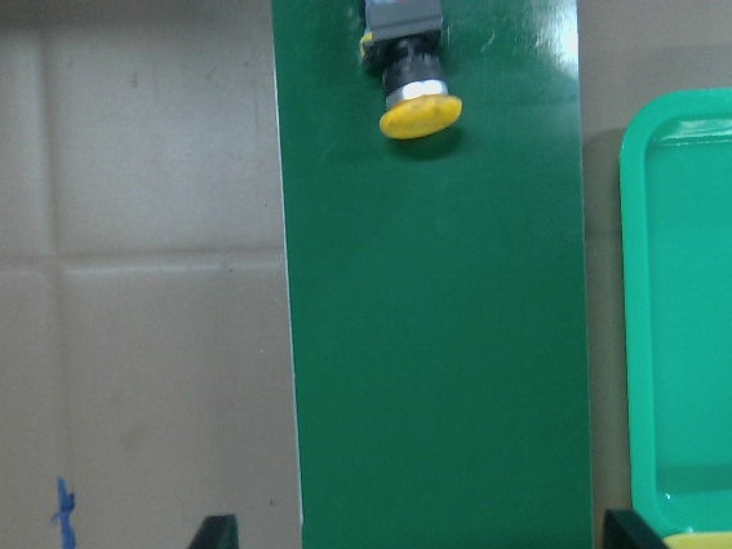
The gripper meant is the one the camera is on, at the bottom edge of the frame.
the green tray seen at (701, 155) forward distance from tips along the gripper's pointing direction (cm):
21.0
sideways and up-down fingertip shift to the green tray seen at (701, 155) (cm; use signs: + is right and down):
18.5, -13.2
